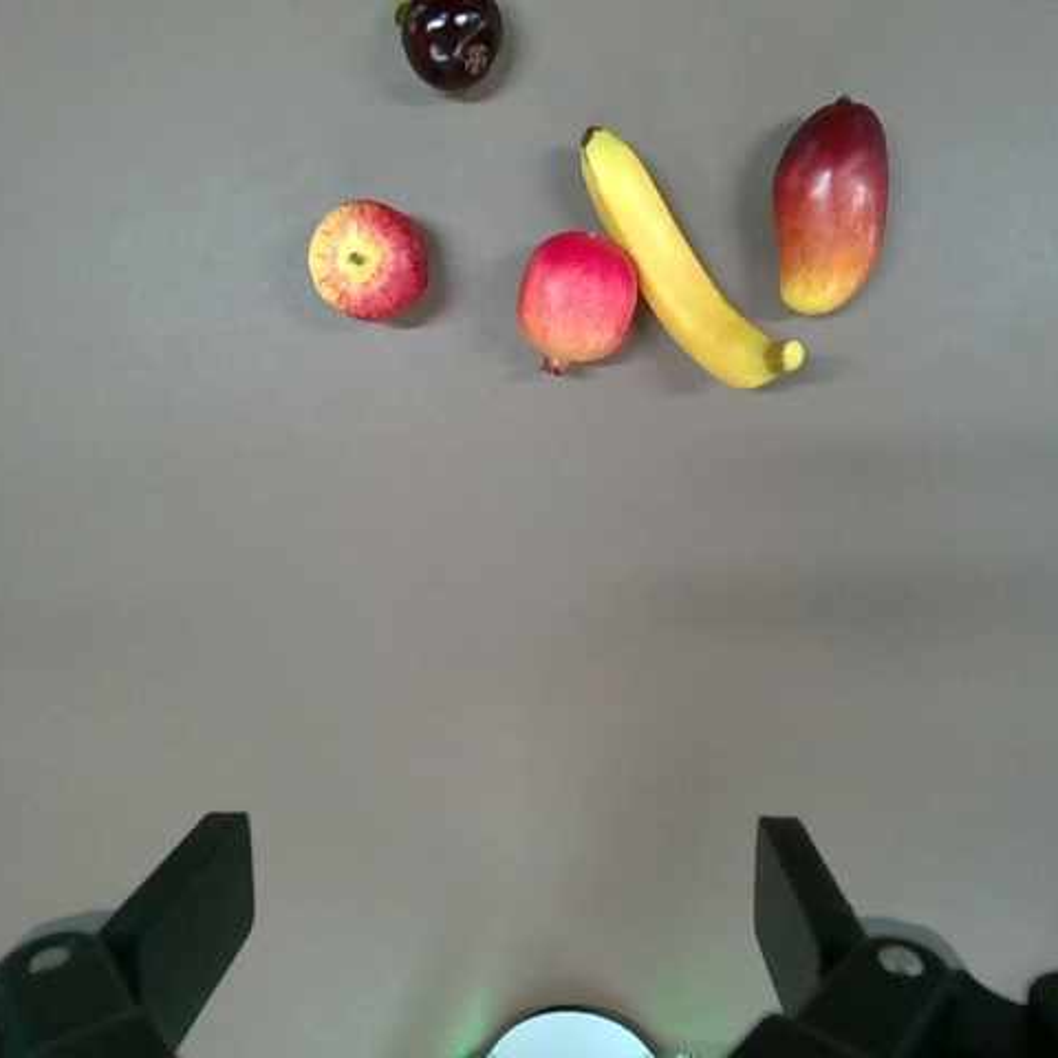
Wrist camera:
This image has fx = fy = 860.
If the aim is to nudge the plain pink-red round fruit at [578, 298] so it ends up nearer the elongated red-yellow mango, should the gripper contact the plain pink-red round fruit at [578, 298] on its right or left side from the camera's perspective? Left
In top-left-origin pixel coordinates, is the y of the elongated red-yellow mango minus the y of the dark round fruit at [452, 40] negative or positive? Positive
If a scanner bar swept this photo starting at its right side, which would it pass over later, the dark round fruit at [452, 40] or the slim yellow banana? The dark round fruit
Along the image's horizontal, which way should someone push the dark round fruit at [452, 40] to move it toward the slim yellow banana, left or right? Right
If I flick the elongated red-yellow mango sideways toward whichever left-or-right border of the image is farthest, does it go right or left? Left
